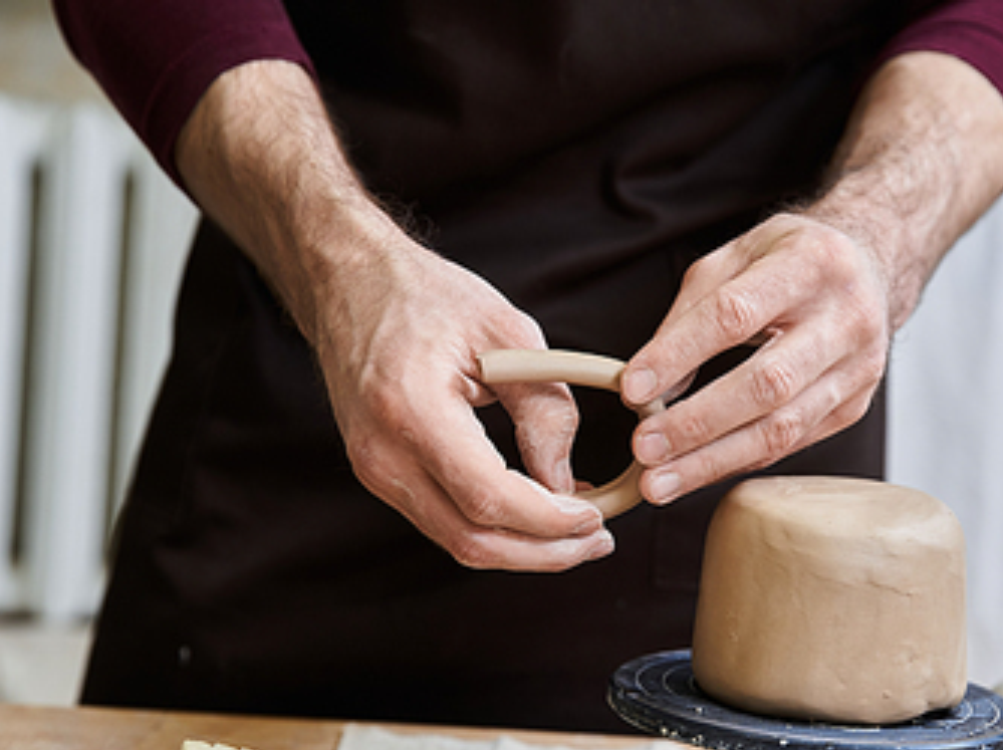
What would you say the width of the clay handle piece at 579,378 is?
(a) 226 mm
(b) 128 mm
(c) 399 mm
(d) 73 mm
(d)

Let me know the depth of the clay handle piece at 579,378.
(a) 1576 mm
(b) 821 mm
(b)

